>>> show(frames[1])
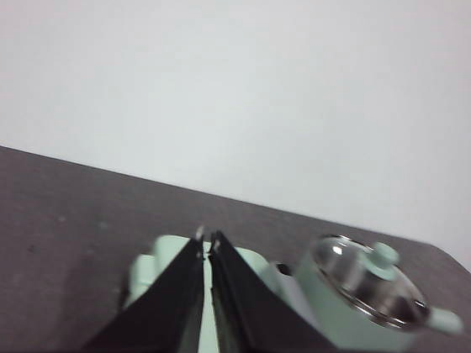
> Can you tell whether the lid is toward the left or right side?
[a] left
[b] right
[b] right
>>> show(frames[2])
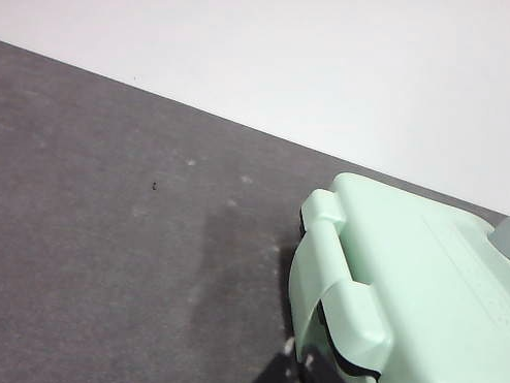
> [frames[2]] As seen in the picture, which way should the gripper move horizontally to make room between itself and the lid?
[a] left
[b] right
[a] left
